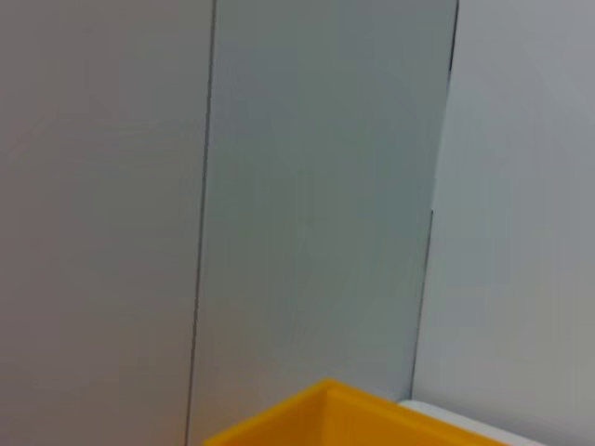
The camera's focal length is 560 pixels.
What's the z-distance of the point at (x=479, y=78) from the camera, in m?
0.667 metres.
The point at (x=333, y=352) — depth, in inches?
21.5 inches.
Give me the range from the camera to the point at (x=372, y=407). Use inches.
16.5 inches.
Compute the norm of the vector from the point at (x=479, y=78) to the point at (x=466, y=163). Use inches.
3.9 inches.
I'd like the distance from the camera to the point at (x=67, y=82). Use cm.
28.5 centimetres.
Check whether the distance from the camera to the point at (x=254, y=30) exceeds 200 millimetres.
Yes.
